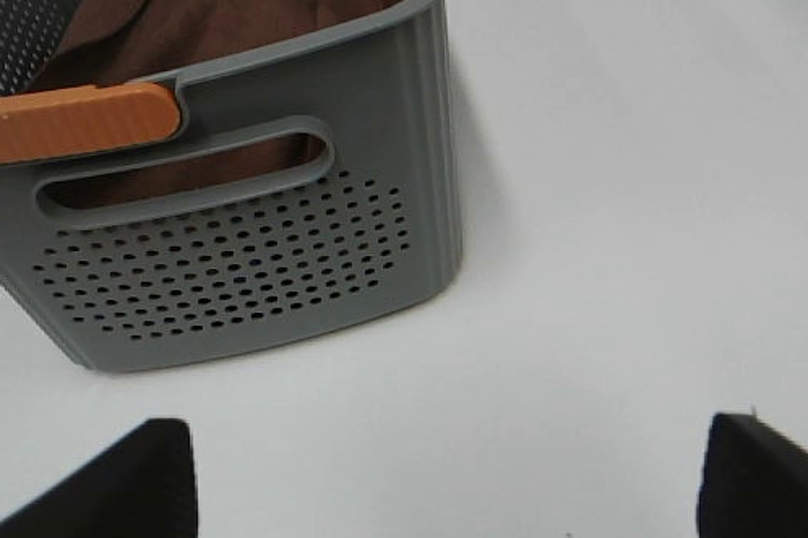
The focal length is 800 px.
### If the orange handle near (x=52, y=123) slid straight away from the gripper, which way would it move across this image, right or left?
left

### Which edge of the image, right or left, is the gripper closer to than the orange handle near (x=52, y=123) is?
right

